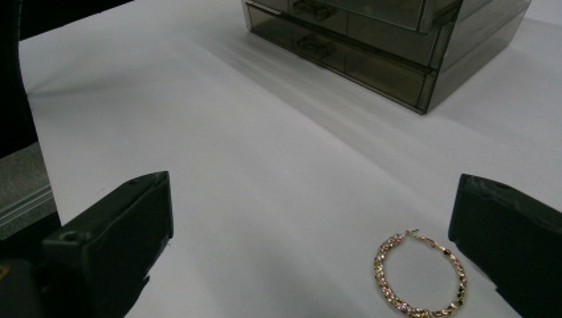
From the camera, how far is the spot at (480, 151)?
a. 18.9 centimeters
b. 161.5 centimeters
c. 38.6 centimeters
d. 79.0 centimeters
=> a
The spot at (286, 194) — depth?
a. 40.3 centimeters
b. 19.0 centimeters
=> b
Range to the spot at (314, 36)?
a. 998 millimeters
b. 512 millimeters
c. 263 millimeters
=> c
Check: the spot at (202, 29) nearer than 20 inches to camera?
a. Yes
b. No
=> a
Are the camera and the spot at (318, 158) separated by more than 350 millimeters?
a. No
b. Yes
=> a
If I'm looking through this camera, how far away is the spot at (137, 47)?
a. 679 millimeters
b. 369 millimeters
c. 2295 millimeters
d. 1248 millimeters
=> b
